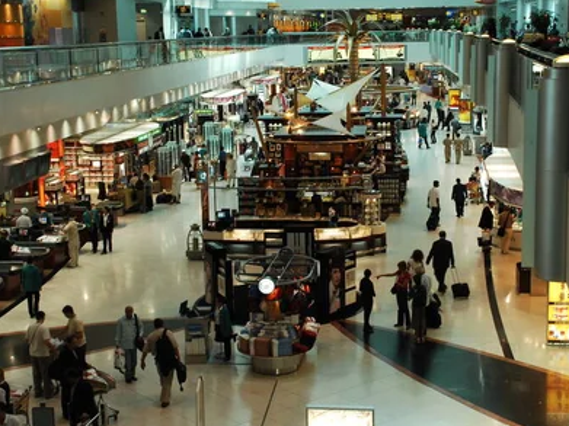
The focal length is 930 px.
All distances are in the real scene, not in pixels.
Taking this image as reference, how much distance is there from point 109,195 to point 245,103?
83.4 feet

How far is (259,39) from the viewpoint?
4582 centimetres

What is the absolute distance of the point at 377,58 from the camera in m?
52.5

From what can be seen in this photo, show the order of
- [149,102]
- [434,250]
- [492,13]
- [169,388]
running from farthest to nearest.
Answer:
1. [492,13]
2. [149,102]
3. [434,250]
4. [169,388]

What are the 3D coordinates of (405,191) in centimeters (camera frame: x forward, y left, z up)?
(2921, -380, 69)

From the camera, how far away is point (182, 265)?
20618 millimetres

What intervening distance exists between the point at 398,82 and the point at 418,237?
139ft

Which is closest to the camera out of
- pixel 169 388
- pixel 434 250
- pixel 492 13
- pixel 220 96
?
pixel 169 388

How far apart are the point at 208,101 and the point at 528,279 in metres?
21.8

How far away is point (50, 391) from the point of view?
13.0 metres

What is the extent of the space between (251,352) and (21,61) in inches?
266

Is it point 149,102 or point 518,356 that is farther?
point 149,102

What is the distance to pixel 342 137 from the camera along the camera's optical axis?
2849 centimetres

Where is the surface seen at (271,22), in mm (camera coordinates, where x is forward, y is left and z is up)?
(66508, 934, 13632)

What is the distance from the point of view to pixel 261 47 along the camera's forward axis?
4551 cm

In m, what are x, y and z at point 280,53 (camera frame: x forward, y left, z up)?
(50.92, 0.24, 8.76)

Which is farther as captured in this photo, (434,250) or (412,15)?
(412,15)

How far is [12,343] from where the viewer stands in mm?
15413

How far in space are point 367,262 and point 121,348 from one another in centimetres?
857

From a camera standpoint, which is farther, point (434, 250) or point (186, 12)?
point (186, 12)

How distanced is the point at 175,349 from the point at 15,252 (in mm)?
8502

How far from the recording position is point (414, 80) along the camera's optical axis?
2851 inches

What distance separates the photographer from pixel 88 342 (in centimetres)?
1529
